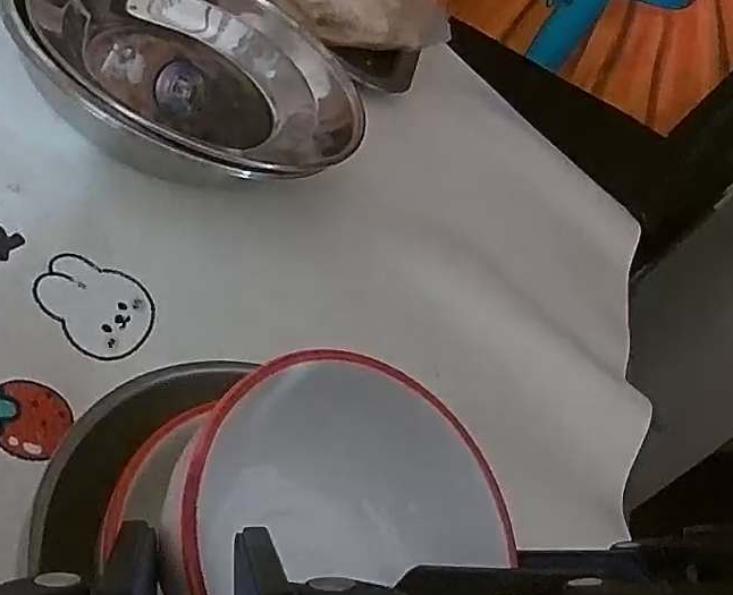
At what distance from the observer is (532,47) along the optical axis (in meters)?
1.059

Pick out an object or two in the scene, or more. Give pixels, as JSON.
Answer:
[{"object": "dark steel plate", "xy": [73, 472]}]

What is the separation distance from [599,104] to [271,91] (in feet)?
2.945

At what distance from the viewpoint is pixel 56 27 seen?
314mm

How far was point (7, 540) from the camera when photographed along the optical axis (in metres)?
0.192

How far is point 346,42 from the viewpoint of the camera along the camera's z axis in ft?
1.534

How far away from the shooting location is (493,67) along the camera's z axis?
1071 mm

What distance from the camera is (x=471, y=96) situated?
1.916 ft

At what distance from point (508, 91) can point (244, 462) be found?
1.022 metres

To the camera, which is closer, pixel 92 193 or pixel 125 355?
pixel 125 355

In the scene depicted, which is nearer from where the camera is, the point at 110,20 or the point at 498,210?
the point at 110,20

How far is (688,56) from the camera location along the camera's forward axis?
114.5cm

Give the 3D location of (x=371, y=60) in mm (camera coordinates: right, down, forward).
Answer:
(6, -138, 486)

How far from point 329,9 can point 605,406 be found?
25.6 centimetres

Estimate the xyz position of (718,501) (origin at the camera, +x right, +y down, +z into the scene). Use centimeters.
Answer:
(47.8, 25.8, 103.8)

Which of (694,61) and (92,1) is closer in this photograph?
(92,1)

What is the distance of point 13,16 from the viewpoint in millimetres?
284

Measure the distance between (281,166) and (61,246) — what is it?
0.091 metres
